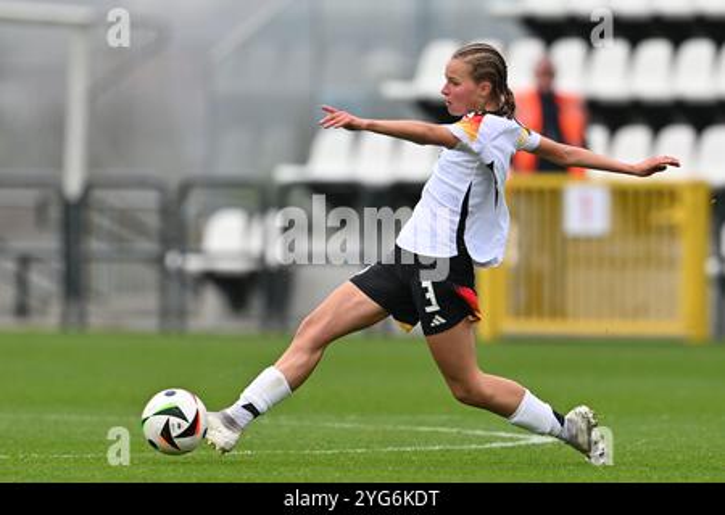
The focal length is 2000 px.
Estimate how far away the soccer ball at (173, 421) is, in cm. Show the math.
Endpoints: (173, 387), (173, 455)
Actual size: about 28.4 cm
Size in pixels = 455 - 387 = 68 px
Distance = focal length * actual size / size in pixels = 2000 * 28.4 / 68 = 835.3 cm
